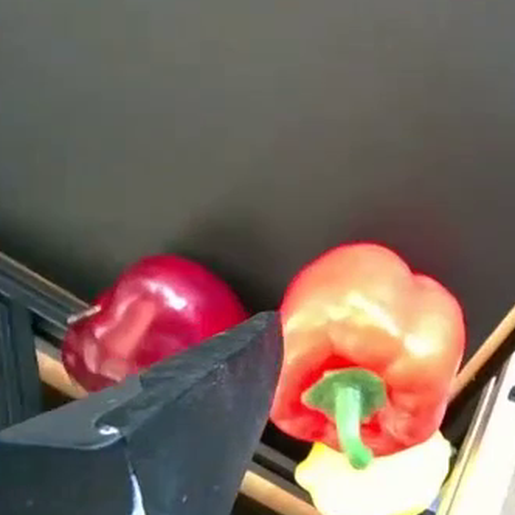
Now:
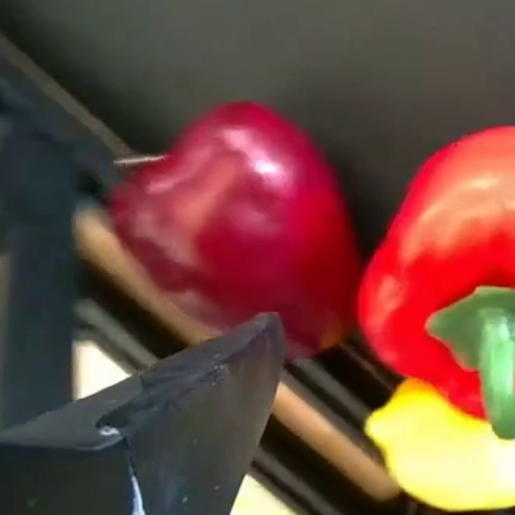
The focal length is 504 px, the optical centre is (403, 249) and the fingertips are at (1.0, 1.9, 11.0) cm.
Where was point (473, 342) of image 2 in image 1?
[333, 407]
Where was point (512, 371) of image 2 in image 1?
[357, 422]
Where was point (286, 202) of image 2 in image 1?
[193, 328]
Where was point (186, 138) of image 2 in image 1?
[116, 293]
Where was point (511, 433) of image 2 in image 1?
[361, 464]
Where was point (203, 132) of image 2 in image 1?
[128, 285]
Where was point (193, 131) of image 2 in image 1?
[120, 286]
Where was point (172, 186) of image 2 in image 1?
[108, 332]
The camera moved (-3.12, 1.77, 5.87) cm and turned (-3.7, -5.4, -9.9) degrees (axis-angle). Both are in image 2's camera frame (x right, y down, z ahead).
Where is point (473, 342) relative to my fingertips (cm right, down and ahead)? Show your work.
Same point in image 1: (333, 407)
Lens distortion: small
Corrected for the turn = (333, 407) rotated by (3.7, 5.4, 9.9) degrees = (359, 361)
Parallax in x = 359 − 473 = -114 px
Pixels from centre = 359 − 403 = -44 px
Depth = (focal length × move right − pixels from centre × move ahead) / parallax = (504 × (-3.12) − (-44) × 5.87) / (-114) = (-1572.48 − (-258.28)) / (-114) = -1314.2 / (-114) = 11.5 cm
Right of the camera = (x − centre x) × depth / focal length = (473 − 403) × 11.5 / 504 = 1.6 cm
Down from the camera = (y − centre y) × depth / focal length = (342 − 249) × 11.5 / 504 = 2.1 cm
From the fingertips = (right, down, depth) − fingertips = (1.6, 2.1, 11.5) − (1.0, 1.9, 11.0) = (0.6, 0.2, 0.5) cm
Is that point where the fingertips would close? yes
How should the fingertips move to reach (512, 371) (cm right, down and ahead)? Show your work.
Same point in image 1: (357, 422)
Lens distortion: small
Corrected for the turn = (357, 422) rotated by (3.7, 5.4, 9.9) degrees = (379, 379)
Parallax in x = 379 − 512 = -133 px
Pixels from centre = 379 − 403 = -24 px
Depth = (focal length × move right − pixels from centre × move ahead) / parallax = (504 × (-3.12) − (-24) × 5.87) / (-133) = (-1572.48 − (-140.88)) / (-133) = -1431.6 / (-133) = 10.8 cm
Right of the camera = (x − centre x) × depth / focal length = (512 − 403) × 10.8 / 504 = 2.3 cm
Down from the camera = (y − centre y) × depth / focal length = (371 − 249) × 10.8 / 504 = 2.6 cm
From the fingertips = (right, down, depth) − fingertips = (2.3, 2.6, 10.8) − (1.0, 1.9, 11.0) = (1.3, 0.7, -0.2) cm
Is that point where the fingertips would close? yes
